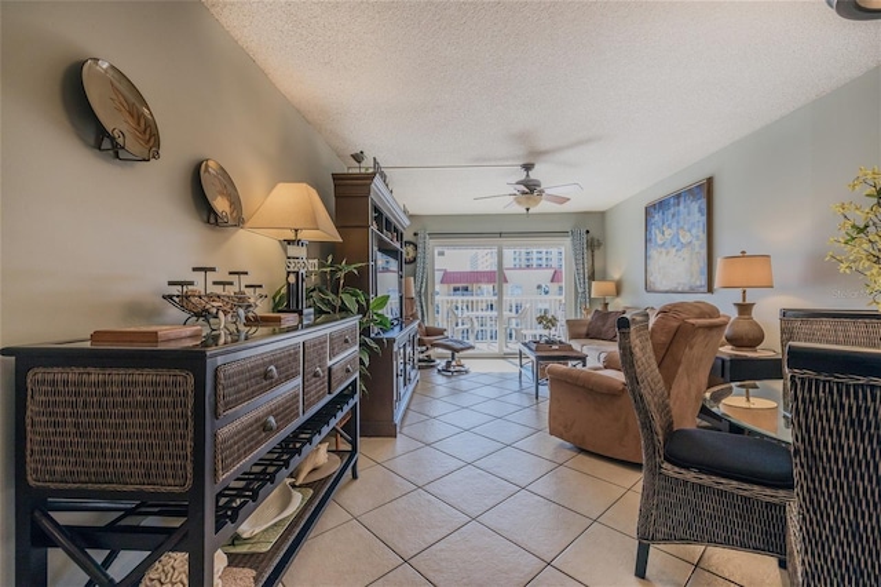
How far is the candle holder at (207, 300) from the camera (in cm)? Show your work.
Opposite edges: (161, 295), (259, 318)
Actual size ≈ 35.1 cm
Apparent size = √((259 − 161)² + (318 − 295)²) = 101 px
Focal length ≈ 370 px
Depth = focal length × actual size ÷ apparent size = 370 × 35.1 ÷ 101 = 128.6 cm
